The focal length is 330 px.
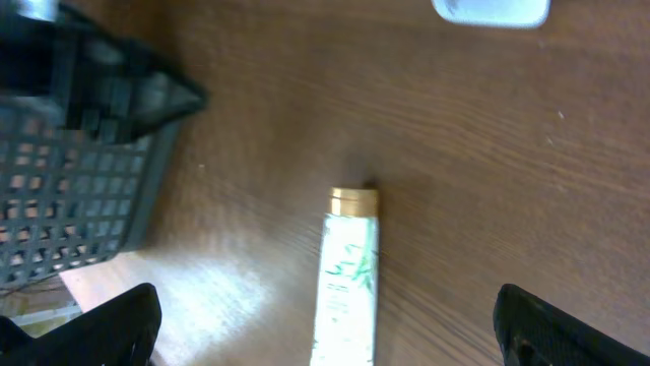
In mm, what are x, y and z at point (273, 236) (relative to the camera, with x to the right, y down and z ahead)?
(-59, 66, 404)

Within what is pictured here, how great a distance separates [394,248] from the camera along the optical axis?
31.9 centimetres

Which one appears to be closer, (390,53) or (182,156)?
(390,53)

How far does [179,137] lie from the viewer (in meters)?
0.533

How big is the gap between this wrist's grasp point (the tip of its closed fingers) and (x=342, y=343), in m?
0.237

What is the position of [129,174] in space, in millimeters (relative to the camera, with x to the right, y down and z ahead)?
(-291, -12, 495)

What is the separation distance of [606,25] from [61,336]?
1.151ft

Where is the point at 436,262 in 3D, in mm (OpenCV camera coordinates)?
(103, 73, 297)

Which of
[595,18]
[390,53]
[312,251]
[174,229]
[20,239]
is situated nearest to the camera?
[595,18]

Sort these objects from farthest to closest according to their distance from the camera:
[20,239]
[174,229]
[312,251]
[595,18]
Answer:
1. [174,229]
2. [20,239]
3. [312,251]
4. [595,18]

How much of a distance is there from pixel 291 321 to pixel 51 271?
359 mm

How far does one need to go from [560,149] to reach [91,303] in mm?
804

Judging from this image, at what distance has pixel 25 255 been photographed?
16.72 inches

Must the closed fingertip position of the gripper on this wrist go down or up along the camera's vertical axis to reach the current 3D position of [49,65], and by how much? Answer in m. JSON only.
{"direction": "up", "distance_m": 0.103}

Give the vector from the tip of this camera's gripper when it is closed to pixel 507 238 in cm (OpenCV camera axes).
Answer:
(15.2, 1.1, 17.3)

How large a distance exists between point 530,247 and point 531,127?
0.315 feet

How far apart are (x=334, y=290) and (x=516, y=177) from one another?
18.0cm

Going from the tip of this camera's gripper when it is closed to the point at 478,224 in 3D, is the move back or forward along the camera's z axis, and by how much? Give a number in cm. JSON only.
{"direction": "forward", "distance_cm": 18.5}

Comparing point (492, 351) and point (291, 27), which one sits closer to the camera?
point (492, 351)

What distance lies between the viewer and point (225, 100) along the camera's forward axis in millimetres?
476

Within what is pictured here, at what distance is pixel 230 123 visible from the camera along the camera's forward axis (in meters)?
0.468

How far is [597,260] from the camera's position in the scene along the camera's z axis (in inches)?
9.25

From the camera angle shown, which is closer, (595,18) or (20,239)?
(595,18)

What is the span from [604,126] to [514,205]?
83mm

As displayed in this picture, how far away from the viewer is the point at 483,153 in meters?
0.283

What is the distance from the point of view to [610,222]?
0.233 meters

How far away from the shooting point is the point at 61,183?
42.2 cm
